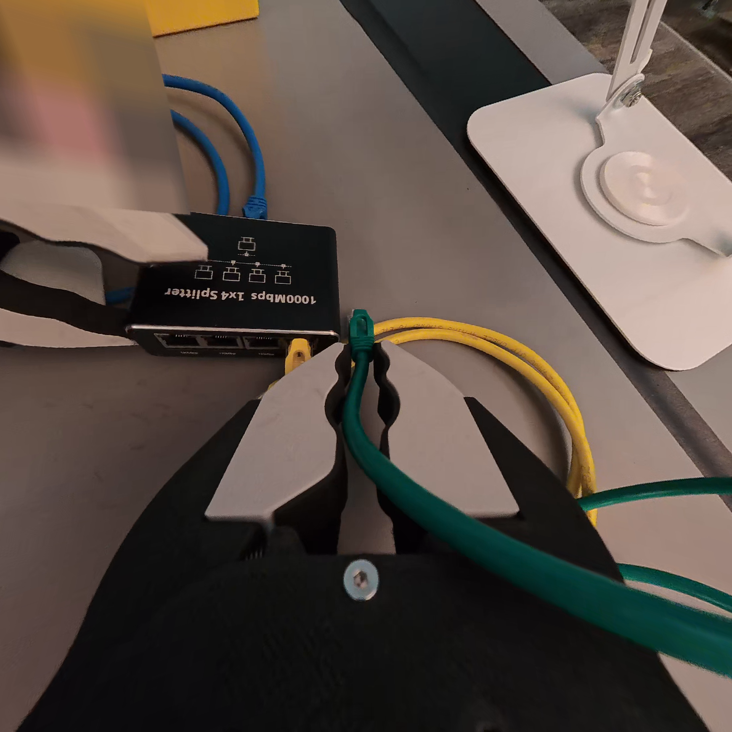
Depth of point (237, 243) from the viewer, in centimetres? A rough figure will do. 15
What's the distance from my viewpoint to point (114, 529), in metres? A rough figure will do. 0.13
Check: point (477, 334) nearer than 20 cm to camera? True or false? true
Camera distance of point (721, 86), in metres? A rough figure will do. 1.54
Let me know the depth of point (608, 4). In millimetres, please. 1696
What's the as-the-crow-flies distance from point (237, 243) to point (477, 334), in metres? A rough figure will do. 0.13
